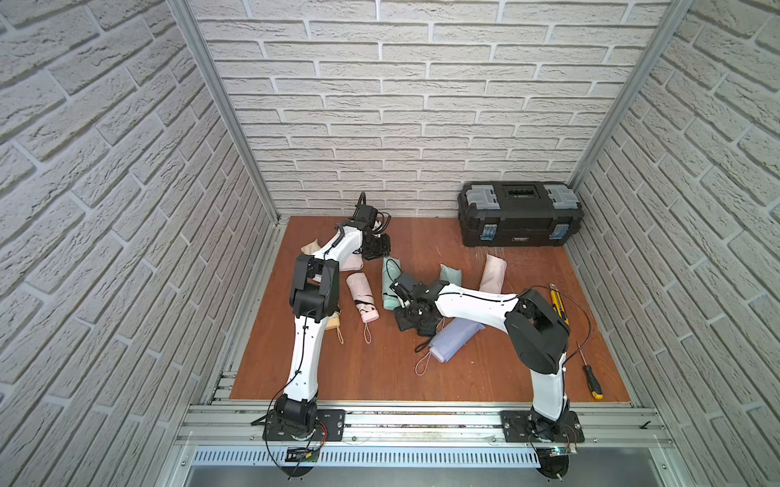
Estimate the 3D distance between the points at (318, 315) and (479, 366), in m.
0.509
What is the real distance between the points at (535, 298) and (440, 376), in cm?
43.1
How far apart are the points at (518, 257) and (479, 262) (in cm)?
15.8
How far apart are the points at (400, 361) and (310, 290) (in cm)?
38.4
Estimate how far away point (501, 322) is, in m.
0.524
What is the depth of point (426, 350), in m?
0.880
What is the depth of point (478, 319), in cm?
58.2
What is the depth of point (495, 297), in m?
0.573
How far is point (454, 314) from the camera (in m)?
0.624
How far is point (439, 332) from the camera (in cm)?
90.3
